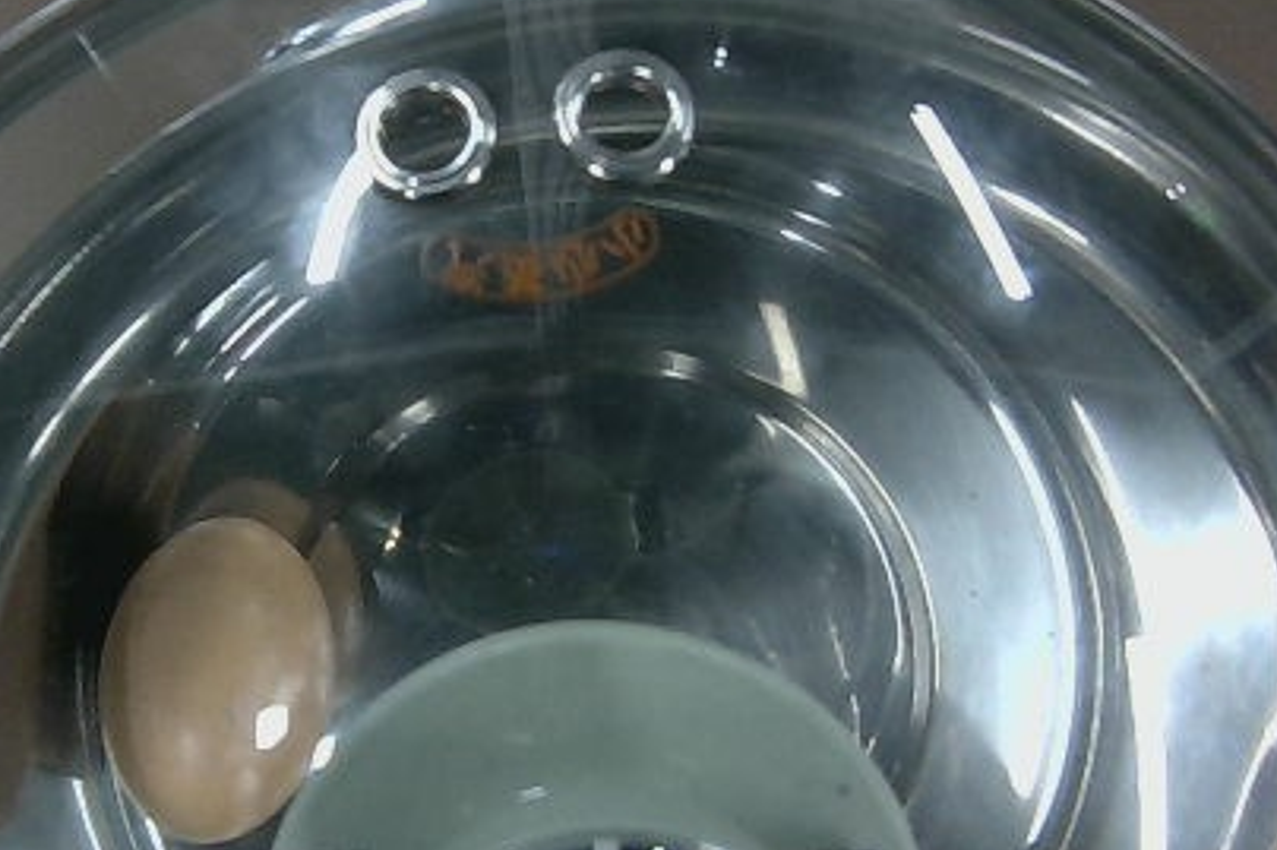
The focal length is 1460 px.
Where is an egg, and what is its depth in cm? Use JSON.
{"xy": [219, 643], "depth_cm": 25.6}
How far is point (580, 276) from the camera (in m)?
0.261
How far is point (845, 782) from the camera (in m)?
0.158
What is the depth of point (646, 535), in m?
0.287
